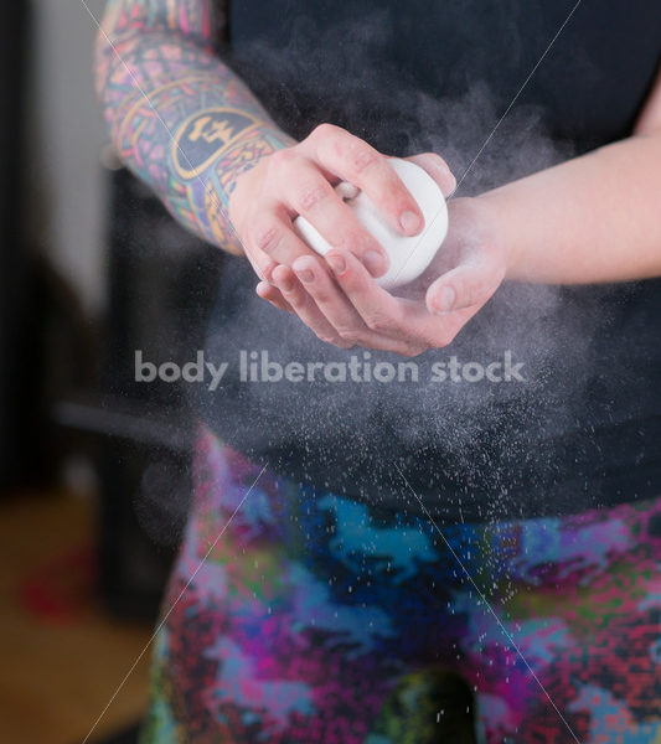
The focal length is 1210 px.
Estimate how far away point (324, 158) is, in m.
0.748
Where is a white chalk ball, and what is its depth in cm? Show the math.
Position in the image: (391, 239)
Edges: (306, 242), (447, 216)
Span in the image = √((447 − 306)² + (242 − 216)²) = 143 px
Actual span ≈ 8.7 cm
Distance = focal length × actual span ÷ span in the image = 1210 × 8.7 ÷ 143 = 73.6 cm
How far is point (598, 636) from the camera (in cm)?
84.8
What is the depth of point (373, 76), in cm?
80.0
